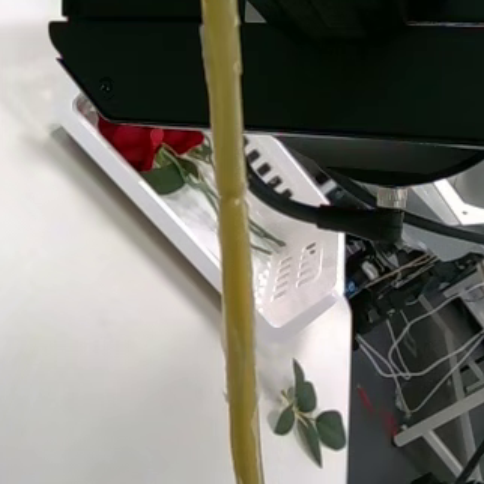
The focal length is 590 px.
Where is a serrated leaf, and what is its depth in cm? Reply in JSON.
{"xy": [329, 429], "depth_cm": 71.0}
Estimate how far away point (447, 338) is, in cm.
434.6
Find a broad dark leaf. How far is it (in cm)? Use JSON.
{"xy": [170, 178], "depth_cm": 67.2}
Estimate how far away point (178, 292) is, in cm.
62.5
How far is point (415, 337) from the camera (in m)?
3.863
